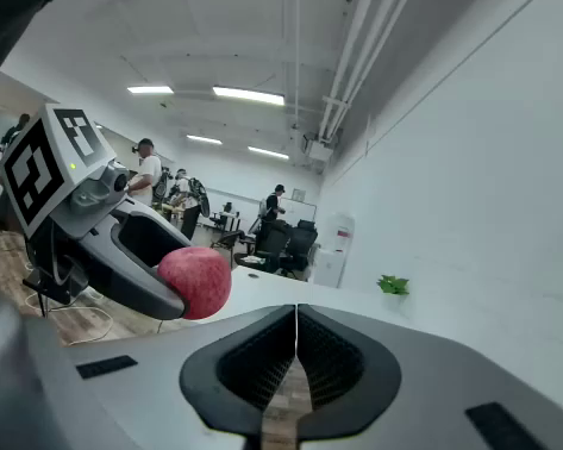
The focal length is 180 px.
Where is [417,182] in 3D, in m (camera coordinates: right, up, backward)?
(0.820, 0.253, -0.894)

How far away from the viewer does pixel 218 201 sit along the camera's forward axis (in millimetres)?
5034

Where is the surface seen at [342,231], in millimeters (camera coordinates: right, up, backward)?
(672, -77, -1921)

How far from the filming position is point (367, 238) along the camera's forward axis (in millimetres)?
1479

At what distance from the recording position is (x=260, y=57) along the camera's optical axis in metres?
2.255

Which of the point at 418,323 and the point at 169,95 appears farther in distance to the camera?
the point at 169,95

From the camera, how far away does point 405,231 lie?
94.1 cm

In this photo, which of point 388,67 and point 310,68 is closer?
point 388,67

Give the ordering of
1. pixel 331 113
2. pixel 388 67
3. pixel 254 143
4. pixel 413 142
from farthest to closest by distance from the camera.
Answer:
pixel 254 143 > pixel 331 113 > pixel 388 67 > pixel 413 142

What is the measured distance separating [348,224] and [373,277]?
2.706ft

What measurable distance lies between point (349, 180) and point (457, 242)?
214.9 cm

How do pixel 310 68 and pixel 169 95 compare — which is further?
pixel 169 95

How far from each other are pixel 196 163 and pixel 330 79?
4.280m

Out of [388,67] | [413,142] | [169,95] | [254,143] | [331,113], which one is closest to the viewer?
[413,142]

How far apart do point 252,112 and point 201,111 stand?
150.0cm

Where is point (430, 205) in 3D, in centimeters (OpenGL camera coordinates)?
(77.3, 9.6, -75.1)

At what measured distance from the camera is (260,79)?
2.757 metres

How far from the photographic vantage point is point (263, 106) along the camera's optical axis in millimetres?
3478

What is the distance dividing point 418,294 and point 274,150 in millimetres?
4871

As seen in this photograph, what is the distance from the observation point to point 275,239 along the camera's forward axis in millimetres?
2492

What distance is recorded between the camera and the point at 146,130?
12.961 feet

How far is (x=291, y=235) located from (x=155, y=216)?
2.278m

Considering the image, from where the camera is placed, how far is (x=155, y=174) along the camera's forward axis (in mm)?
1903
